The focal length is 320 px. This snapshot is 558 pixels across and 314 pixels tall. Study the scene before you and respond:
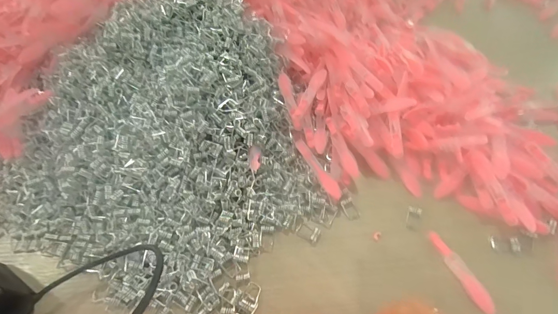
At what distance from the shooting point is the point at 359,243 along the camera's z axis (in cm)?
32.2

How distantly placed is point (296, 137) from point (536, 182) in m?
0.249

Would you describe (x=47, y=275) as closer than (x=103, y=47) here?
Yes

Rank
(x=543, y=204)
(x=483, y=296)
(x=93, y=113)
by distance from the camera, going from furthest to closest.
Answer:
1. (x=93, y=113)
2. (x=543, y=204)
3. (x=483, y=296)

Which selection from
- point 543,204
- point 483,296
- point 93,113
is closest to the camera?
point 483,296

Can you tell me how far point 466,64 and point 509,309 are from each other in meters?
0.284

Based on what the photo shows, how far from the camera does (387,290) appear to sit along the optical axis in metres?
0.295

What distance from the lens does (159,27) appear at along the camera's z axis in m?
0.412

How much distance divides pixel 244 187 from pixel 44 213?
0.226 meters

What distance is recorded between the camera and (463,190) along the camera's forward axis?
0.331m

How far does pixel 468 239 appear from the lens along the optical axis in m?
0.316

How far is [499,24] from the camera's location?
1.584ft

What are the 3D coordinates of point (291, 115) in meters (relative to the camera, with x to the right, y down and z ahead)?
(0.014, -0.049, 0.375)

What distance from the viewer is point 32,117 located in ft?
1.272

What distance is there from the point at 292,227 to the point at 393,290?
0.361 feet

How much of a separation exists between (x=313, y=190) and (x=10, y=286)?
29.8 centimetres

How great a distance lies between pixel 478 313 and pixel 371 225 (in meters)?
0.112

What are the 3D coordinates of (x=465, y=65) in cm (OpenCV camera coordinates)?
(23.7, -11.7, 40.8)

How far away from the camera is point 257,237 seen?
1.084 feet

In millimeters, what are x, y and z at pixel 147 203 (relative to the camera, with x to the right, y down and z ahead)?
(-140, 49, 344)

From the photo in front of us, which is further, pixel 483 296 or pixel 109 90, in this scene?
pixel 109 90

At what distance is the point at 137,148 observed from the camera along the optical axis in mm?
354
